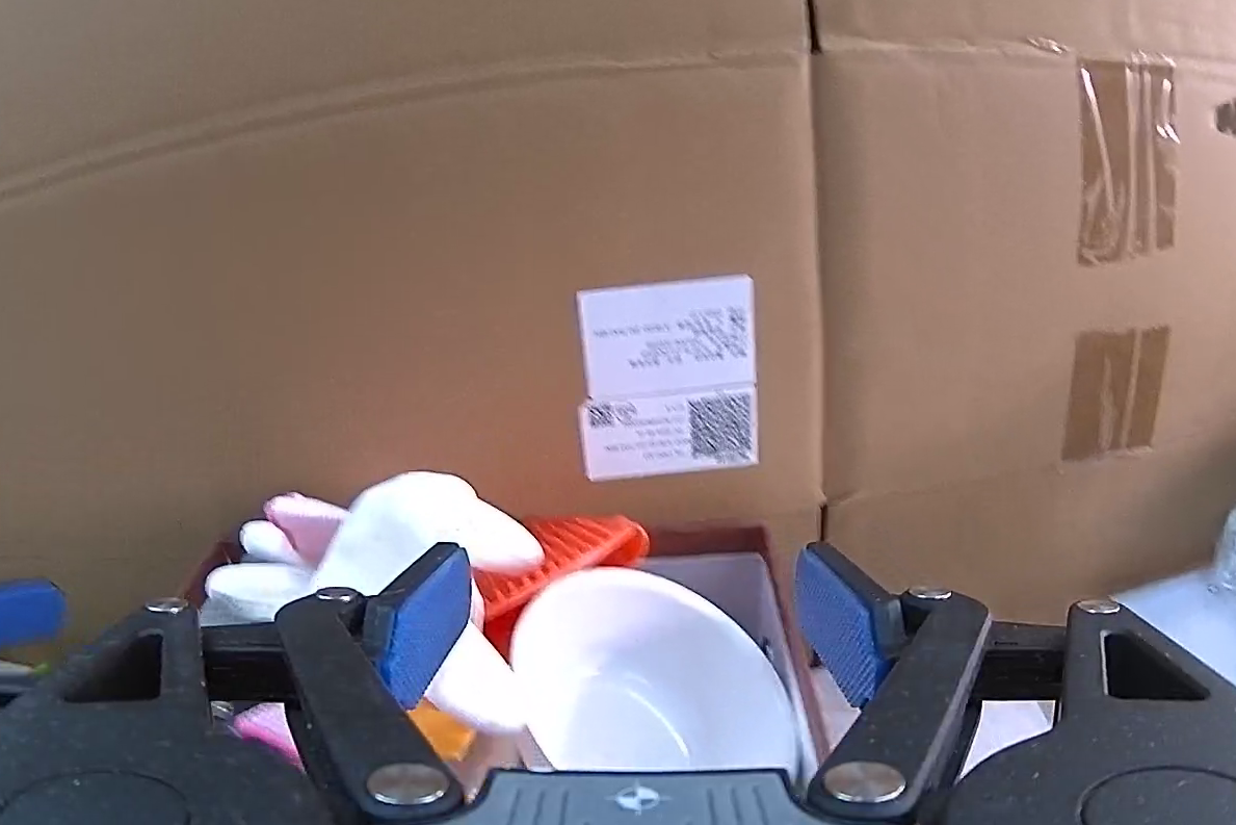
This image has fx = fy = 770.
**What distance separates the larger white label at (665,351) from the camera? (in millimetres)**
The larger white label at (665,351) sits about 355 millimeters away.

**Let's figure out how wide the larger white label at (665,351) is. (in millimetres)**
I'd put it at 78 millimeters.

